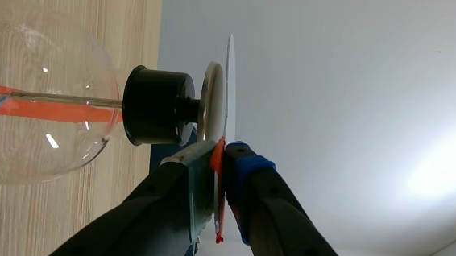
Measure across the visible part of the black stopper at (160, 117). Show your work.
Actual span: about 3.4 cm
Edges: (160, 71), (160, 143)
Apparent span = 143 - 71 = 72 px
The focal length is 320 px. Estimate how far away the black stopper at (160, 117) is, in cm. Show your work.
Depth = focal length * actual span / apparent span = 320 * 3.4 / 72 = 15.1 cm
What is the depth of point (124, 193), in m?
0.44
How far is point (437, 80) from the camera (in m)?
1.22
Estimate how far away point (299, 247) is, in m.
0.07
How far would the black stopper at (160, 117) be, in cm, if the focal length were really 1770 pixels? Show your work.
Depth = focal length * actual span / apparent span = 1770 * 3.4 / 72 = 83.6 cm
